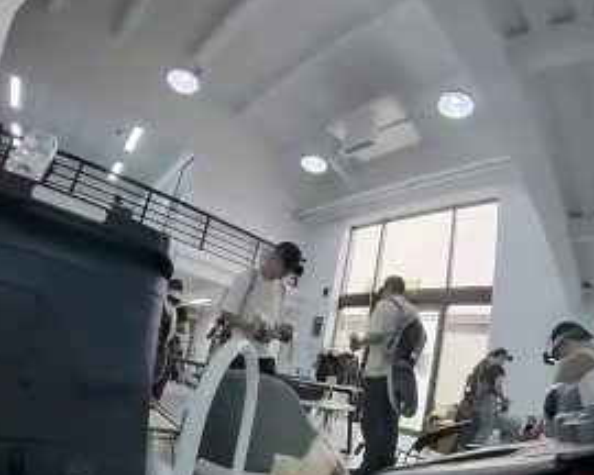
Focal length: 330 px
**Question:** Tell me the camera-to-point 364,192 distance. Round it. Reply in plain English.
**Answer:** Looks like 6.4 m.

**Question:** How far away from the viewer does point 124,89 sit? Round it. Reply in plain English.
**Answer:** 5.4 m from the camera.

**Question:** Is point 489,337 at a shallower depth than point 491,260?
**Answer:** yes

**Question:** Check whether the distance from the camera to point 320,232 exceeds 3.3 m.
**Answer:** yes

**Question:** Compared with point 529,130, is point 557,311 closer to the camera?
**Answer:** no

